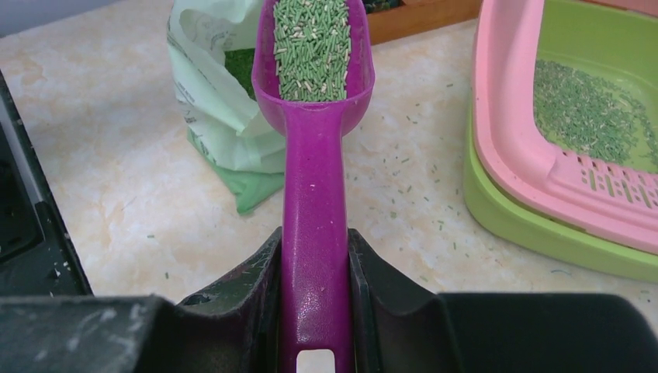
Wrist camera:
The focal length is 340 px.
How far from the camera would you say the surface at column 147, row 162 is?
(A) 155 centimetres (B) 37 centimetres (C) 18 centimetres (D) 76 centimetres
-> B
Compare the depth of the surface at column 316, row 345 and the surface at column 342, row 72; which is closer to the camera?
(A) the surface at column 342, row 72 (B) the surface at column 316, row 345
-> B
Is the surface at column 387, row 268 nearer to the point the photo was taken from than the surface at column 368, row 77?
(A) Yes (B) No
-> A
